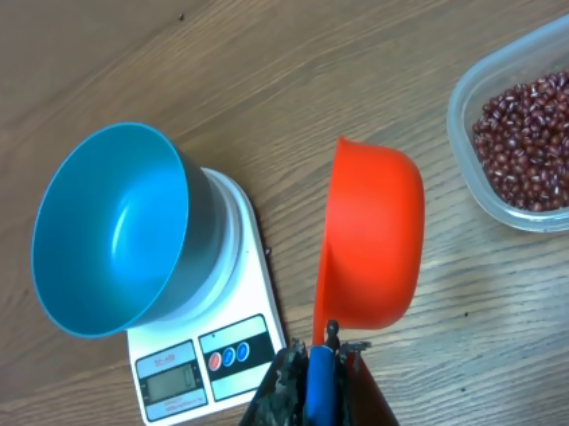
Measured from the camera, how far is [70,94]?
1.997 ft

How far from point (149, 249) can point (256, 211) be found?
102 millimetres

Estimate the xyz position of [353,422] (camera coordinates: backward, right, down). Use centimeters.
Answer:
(-6.2, 1.0, 3.0)

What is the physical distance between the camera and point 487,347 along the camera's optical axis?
0.947 ft

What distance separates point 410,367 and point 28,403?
0.426 meters

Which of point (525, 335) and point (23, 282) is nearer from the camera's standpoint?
point (525, 335)

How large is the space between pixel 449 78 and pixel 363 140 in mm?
87

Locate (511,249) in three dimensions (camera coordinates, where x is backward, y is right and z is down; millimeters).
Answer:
(-295, 162, 26)

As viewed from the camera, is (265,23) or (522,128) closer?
(522,128)

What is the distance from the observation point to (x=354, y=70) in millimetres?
397

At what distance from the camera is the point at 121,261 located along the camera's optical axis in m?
0.423

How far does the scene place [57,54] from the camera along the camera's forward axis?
1.846 feet

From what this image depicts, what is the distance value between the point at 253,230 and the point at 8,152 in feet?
1.482

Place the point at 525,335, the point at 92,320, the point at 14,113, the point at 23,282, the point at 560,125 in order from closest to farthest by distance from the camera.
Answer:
the point at 560,125, the point at 525,335, the point at 92,320, the point at 23,282, the point at 14,113

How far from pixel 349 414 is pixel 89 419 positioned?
0.473m

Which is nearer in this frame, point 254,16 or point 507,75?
point 507,75

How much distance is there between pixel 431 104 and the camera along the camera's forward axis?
0.351 m

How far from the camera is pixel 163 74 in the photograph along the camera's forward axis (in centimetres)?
52.6

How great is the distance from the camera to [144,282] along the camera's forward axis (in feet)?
1.333

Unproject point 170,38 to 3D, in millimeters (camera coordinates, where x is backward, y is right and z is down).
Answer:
(-537, -135, -209)

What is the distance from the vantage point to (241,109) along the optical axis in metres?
0.453

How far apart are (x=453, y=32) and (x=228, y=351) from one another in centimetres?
32.9

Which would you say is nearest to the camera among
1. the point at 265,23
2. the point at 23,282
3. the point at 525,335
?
the point at 525,335
